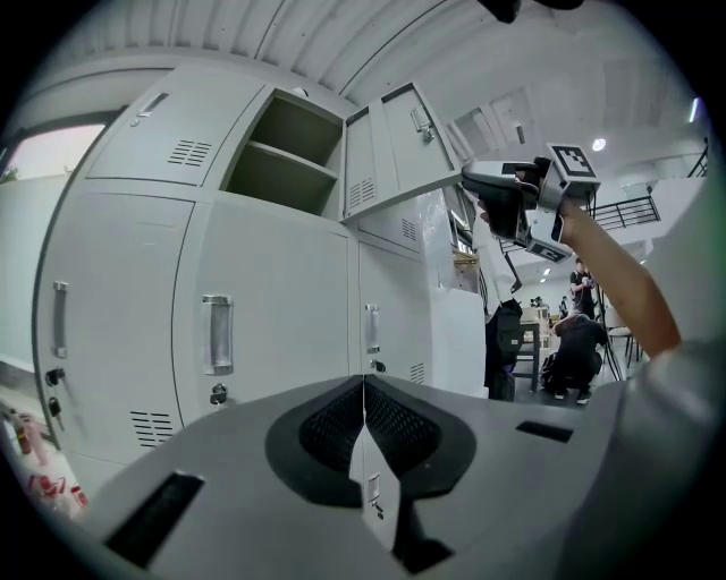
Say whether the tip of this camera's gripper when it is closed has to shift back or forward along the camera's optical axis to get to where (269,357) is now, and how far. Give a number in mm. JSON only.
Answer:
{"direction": "forward", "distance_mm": 129}

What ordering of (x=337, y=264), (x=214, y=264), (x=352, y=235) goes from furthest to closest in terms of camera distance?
1. (x=352, y=235)
2. (x=337, y=264)
3. (x=214, y=264)

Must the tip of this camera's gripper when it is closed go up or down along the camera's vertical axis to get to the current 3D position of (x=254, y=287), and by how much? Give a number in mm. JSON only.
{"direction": "up", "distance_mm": 62}

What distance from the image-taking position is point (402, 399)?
7.7 cm

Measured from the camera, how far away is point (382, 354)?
384 millimetres

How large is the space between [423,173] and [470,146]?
594.7 cm

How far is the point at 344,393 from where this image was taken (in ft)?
0.278

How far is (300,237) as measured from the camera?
298 mm

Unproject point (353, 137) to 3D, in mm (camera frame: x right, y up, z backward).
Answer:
(-25, 466, -411)

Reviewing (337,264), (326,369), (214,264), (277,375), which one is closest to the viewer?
(214,264)

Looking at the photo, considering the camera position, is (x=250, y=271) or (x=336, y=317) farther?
(x=336, y=317)

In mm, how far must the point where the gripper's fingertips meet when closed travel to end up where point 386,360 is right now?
304

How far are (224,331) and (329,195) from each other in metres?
0.448

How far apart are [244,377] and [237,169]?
0.487 m

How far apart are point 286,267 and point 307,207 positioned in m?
0.373

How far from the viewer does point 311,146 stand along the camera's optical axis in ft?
1.614

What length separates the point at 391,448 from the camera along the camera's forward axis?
7.4 cm

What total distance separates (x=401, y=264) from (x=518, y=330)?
47.33 inches

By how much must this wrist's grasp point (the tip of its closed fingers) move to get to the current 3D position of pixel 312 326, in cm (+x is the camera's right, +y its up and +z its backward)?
(-9.4, -0.7, -18.2)

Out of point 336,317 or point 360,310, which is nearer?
point 336,317

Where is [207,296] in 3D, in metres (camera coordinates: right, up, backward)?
(-0.220, -0.005, -0.195)

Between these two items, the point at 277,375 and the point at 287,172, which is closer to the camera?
the point at 277,375

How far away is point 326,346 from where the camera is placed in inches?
11.89

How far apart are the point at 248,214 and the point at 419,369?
55.3cm

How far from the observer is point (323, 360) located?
0.295 meters

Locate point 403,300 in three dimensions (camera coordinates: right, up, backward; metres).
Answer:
(0.112, -0.023, -0.456)

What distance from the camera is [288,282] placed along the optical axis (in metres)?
0.276
